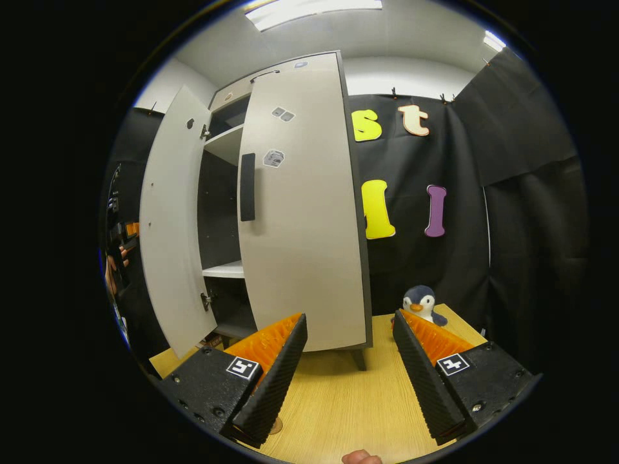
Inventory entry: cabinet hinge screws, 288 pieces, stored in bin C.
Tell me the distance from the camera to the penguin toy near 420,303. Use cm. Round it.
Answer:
40
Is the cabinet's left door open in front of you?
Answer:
Yes, the left door is swung open.
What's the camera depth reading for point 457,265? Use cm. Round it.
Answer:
80
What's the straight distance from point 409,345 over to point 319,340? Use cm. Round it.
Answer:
29
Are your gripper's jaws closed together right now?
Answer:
No, the jaws are spread apart.
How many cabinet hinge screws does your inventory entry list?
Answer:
The entry lists 288 pieces.
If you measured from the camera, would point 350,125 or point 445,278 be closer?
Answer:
point 350,125
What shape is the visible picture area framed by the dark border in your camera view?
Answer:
Roughly circular
